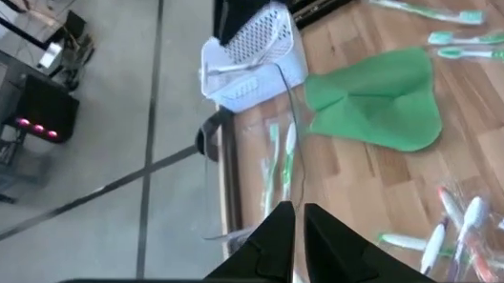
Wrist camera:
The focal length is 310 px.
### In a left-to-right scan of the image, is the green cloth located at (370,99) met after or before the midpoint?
After.

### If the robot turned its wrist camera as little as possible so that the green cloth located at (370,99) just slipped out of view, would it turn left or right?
Left.

